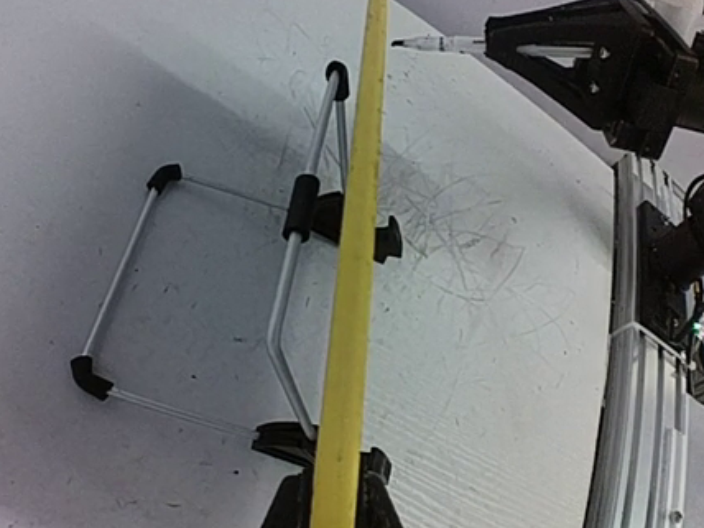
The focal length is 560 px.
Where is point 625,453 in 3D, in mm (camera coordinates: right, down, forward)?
(216, 154, 394)

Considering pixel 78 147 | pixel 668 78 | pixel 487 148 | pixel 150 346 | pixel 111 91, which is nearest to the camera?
pixel 668 78

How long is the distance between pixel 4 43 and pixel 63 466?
0.979 feet

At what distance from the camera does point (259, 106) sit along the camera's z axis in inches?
16.47

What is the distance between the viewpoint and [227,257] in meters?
0.338

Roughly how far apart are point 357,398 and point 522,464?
32.7 cm

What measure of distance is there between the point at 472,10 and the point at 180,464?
0.601m

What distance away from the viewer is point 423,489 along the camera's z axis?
1.045 ft

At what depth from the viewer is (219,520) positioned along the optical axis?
0.845 ft

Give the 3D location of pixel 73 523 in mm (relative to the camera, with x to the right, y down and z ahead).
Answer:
(-129, 125, 223)

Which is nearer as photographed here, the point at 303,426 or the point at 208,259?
the point at 303,426

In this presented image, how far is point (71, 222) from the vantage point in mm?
298

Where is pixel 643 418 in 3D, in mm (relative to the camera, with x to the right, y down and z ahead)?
(248, 136, 425)

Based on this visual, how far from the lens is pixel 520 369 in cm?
40.5

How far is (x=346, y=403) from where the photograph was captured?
77 millimetres

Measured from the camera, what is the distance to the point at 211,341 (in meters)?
0.306

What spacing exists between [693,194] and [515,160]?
190 mm

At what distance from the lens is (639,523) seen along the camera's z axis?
363 millimetres

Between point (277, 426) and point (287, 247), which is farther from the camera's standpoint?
point (287, 247)

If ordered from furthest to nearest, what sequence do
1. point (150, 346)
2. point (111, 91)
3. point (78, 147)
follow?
1. point (111, 91)
2. point (78, 147)
3. point (150, 346)

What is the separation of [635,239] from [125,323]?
513 mm

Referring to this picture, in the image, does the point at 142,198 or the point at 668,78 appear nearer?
the point at 668,78

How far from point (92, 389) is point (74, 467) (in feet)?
0.136
